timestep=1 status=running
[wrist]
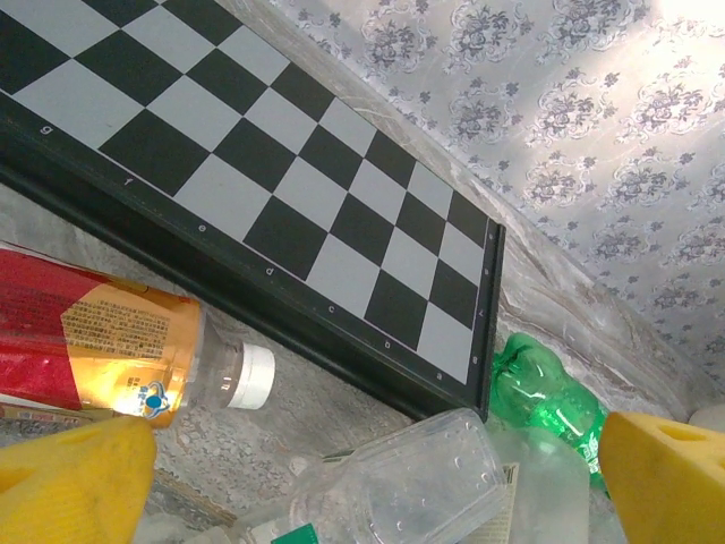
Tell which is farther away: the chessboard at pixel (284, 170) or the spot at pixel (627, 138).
spot at pixel (627, 138)
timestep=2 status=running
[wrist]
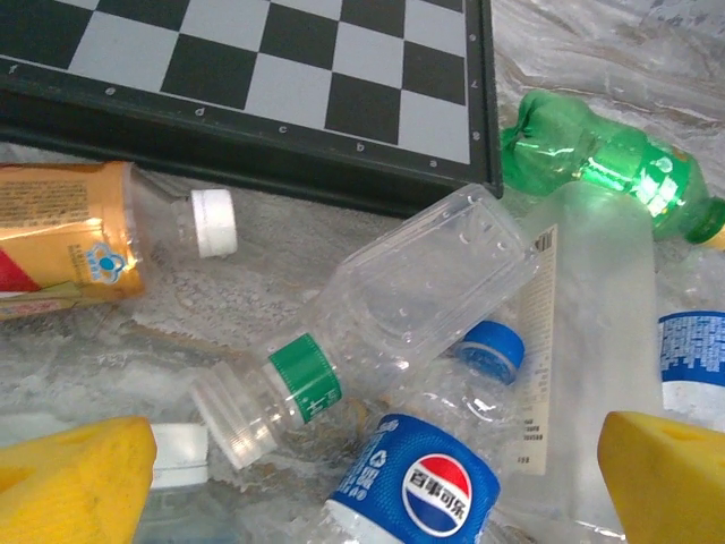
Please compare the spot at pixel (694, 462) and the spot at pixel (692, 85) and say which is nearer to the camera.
spot at pixel (694, 462)
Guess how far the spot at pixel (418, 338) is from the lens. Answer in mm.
182
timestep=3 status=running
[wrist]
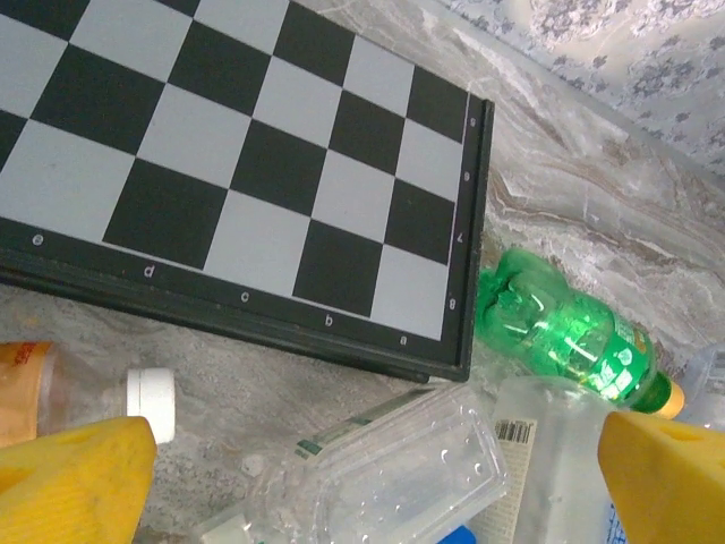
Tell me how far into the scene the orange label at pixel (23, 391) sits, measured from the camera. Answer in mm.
141
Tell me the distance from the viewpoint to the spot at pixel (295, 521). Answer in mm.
168
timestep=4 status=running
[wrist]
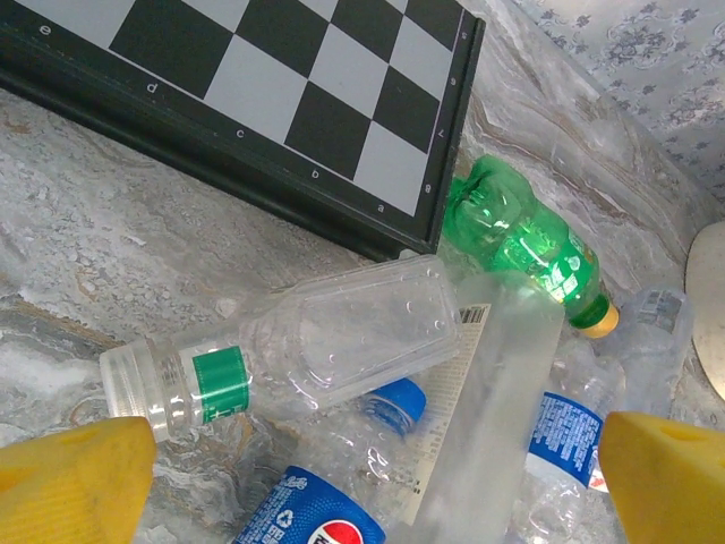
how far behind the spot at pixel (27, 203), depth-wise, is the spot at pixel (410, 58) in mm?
73
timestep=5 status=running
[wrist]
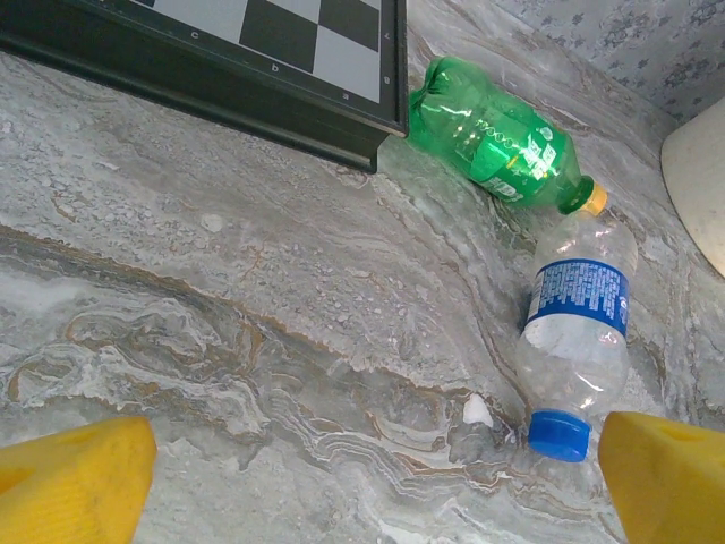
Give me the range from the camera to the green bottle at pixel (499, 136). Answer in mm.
278
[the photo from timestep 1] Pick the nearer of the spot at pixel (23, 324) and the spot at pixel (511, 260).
spot at pixel (23, 324)
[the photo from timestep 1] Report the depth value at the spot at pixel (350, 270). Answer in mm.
264
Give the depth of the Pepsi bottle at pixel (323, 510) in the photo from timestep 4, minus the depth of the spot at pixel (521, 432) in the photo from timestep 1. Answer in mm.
-110
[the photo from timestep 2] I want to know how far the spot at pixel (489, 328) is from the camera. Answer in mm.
220
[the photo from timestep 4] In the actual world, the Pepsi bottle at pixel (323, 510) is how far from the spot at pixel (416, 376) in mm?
91
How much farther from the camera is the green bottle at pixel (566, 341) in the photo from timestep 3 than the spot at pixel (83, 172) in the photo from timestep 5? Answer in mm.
46
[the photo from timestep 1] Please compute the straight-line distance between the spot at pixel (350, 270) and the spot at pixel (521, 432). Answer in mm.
157
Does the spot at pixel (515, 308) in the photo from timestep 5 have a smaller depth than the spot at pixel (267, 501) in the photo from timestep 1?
no
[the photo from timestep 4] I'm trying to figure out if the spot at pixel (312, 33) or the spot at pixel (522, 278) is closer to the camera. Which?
spot at pixel (312, 33)
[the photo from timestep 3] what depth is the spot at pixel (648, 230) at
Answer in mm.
394
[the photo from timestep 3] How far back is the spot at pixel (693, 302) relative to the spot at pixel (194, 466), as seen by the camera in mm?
192
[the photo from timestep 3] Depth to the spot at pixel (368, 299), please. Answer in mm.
217
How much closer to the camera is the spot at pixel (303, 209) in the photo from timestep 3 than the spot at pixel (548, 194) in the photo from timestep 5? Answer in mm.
90
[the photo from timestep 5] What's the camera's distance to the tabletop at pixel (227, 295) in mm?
212
